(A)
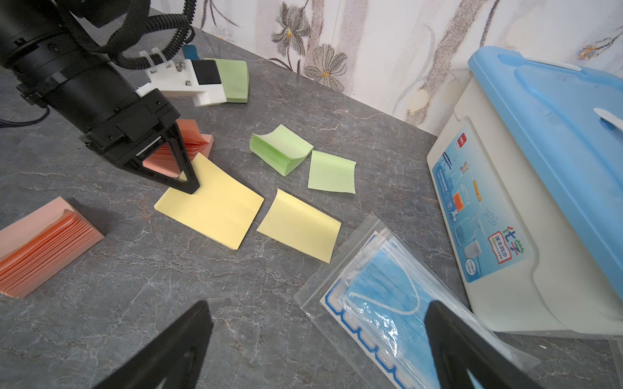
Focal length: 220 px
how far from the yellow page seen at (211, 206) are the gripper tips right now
0.247 metres
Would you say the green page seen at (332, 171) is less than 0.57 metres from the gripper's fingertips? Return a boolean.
True
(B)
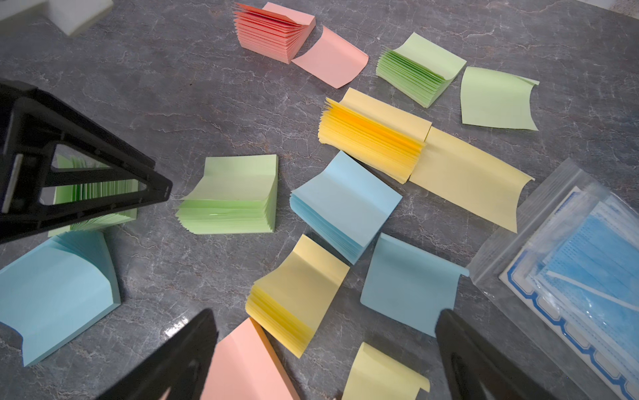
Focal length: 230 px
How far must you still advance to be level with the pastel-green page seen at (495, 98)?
0.226 metres
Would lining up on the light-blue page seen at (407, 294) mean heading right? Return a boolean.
True
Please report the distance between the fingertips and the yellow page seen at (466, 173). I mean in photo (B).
0.214 metres
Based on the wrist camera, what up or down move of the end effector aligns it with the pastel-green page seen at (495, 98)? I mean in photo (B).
Up: 0.063 metres
